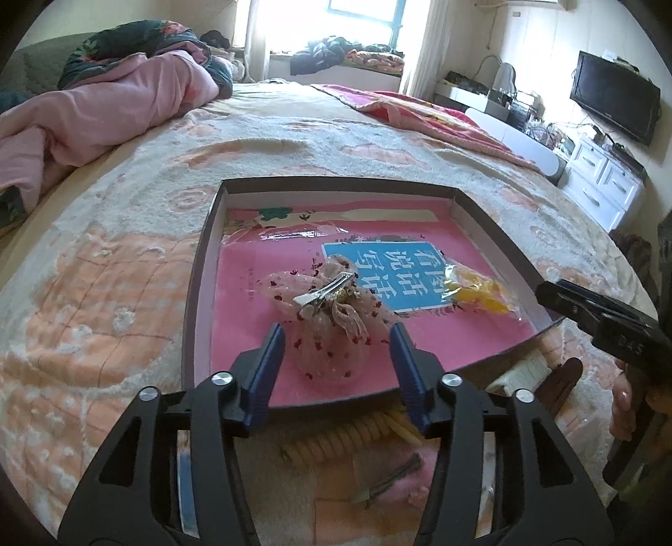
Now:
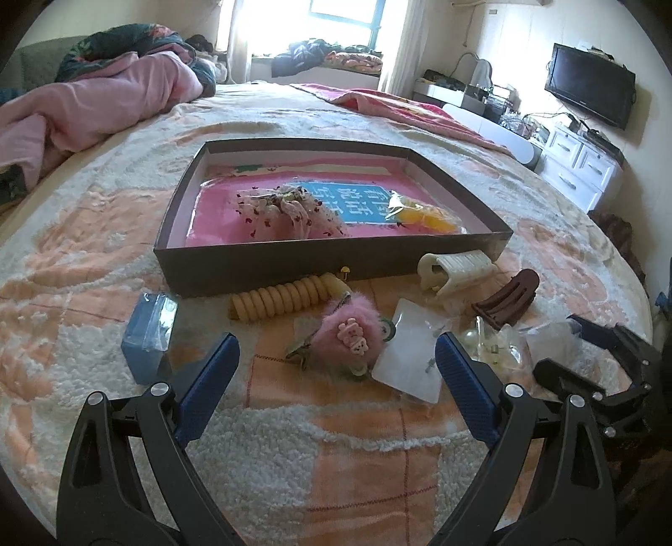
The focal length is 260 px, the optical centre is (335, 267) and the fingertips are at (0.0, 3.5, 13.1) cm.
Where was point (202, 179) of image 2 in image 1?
[222, 232]
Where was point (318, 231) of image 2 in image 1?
[375, 341]
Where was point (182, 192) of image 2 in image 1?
[201, 265]
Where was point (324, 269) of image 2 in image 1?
[387, 403]
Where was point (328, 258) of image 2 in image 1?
[395, 397]
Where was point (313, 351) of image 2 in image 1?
[379, 501]
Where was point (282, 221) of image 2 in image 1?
[336, 336]
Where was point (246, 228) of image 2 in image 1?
[287, 331]
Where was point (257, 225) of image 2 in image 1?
[303, 335]
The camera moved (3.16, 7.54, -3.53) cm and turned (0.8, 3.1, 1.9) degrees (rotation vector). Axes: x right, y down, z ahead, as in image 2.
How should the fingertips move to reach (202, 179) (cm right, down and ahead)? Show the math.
Same point in image 1: (222, 232)
Lens distortion: too large to triangulate
Depth by eye: about 25.8 cm
Right of the camera: about -15.2 cm
Down from the camera: about -10.1 cm
From the fingertips = (right, down, depth) - fingertips = (-15.2, -10.1, 25.8) - (0.0, 3.5, 13.1) = (-15.2, -13.6, 12.7) cm
Would closing now pinch that exact spot? no
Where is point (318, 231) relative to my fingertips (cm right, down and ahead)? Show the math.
Same point in image 1: (375, 341)
Lens distortion: small
Corrected for the turn = (375, 341) rotated by (-0.8, -3.1, -1.9) degrees = (363, 343)
Disparity in y = 343 - 231 = 112 px
Pixels from centre = 343 - 267 = 76 px
Depth = (focal length * move down - pixels from centre * move ahead) / disparity = (260 * 7.54 - 76 * (-3.53)) / 112 = (1960.4 - (-268.28)) / 112 = 2228.68 / 112 = 19.9 cm
Right of the camera = (x - centre x) * depth / focal length = (318 - 335) * 19.9 / 260 = -1.3 cm
Down from the camera = (y - centre y) * depth / focal length = (231 - 267) * 19.9 / 260 = -2.8 cm
From the fingertips = (right, down, depth) - fingertips = (-1.3, -2.8, 19.9) - (0.0, 3.5, 13.1) = (-1.3, -6.3, 6.8) cm
Would closing now pinch that exact spot? no
